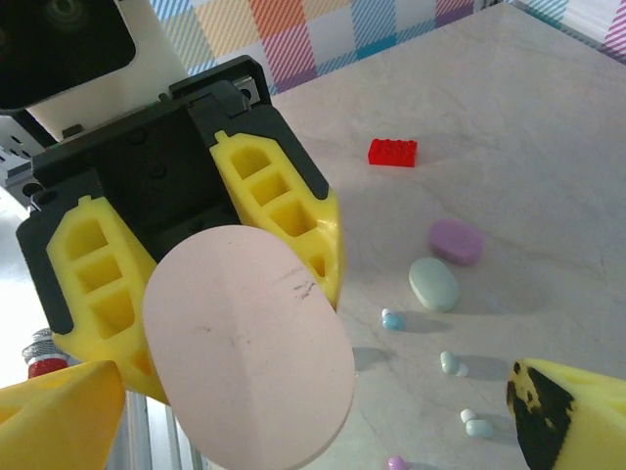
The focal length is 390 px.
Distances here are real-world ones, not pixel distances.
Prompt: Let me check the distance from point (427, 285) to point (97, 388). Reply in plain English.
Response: I get 35.9 centimeters.

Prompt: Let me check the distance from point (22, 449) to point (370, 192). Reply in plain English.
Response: I get 48.5 centimeters.

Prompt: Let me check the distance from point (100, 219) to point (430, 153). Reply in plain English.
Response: I get 50.0 centimeters.

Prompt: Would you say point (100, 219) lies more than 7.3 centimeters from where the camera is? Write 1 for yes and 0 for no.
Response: 1

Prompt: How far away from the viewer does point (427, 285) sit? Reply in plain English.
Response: Estimated at 39.8 centimeters.

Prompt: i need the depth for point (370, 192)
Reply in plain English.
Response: It's 52.0 centimeters away.

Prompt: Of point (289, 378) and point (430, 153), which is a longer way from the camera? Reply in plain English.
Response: Point (430, 153) is further.

